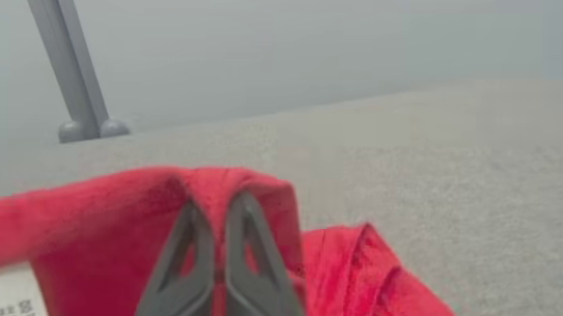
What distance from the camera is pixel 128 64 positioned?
0.652 metres

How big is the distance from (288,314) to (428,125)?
300 mm

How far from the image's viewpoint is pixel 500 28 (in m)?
0.685

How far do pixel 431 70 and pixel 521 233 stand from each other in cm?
48.1

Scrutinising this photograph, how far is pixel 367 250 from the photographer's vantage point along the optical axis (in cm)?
22.7

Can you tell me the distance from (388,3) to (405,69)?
0.095m

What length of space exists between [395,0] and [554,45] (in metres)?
0.223

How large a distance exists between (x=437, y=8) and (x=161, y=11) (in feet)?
1.118

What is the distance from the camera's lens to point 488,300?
0.222 meters

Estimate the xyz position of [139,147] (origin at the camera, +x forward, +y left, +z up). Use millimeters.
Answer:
(367, 105, 8)

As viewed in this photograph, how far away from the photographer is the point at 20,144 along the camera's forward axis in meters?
0.697

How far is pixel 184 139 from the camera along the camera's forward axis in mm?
375

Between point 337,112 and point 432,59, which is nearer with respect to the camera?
point 337,112

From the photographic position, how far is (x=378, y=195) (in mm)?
289

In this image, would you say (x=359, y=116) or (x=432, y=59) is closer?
(x=359, y=116)

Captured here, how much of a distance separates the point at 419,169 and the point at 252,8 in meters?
0.394

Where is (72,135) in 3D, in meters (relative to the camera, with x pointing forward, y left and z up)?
(0.701, 0.300, 0.033)

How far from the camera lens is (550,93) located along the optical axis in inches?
15.21

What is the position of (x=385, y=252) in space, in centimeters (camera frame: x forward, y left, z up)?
(23.0, -4.4, -4.1)

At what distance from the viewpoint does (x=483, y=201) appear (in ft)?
0.917
